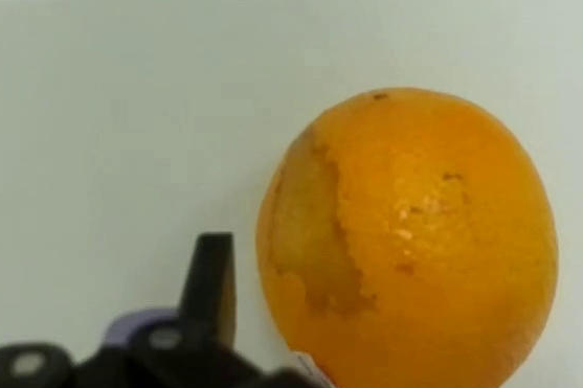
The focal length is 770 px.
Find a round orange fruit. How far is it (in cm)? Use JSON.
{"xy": [408, 253], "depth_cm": 17.9}
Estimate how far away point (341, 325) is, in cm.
18.6
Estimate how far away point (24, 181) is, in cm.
26.6
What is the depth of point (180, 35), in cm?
25.5
